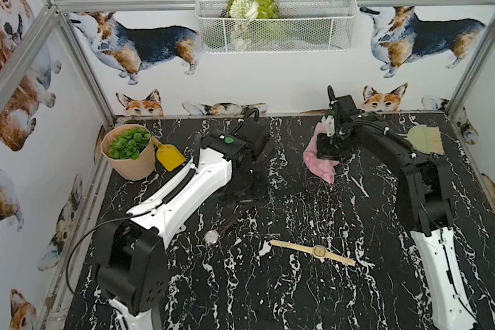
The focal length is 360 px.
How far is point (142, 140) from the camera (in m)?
0.999
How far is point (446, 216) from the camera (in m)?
0.674
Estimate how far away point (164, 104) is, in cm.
125.1
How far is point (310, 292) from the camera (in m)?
0.864
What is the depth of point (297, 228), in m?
0.968
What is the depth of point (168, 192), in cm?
51.8
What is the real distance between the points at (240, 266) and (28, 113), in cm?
62.1
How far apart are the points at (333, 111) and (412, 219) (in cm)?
36.7
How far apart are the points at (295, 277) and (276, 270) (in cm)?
5.0
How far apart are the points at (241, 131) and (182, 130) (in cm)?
55.0
